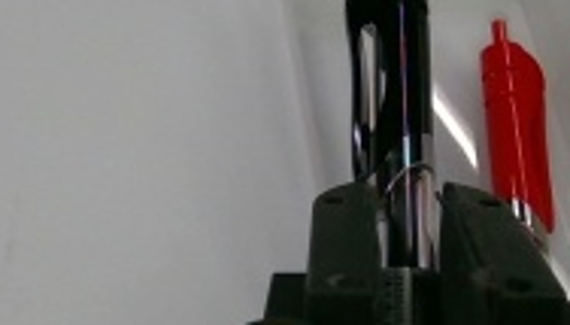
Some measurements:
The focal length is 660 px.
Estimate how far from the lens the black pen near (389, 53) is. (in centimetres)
Approx. 10.4 centimetres
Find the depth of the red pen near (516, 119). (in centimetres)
Approx. 16.2 centimetres
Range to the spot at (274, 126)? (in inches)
Approx. 6.9 inches
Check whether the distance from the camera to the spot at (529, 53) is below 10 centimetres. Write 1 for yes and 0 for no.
0
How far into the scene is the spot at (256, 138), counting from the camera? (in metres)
Approx. 0.174 metres
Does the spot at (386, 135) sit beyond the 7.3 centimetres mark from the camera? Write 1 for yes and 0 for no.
1
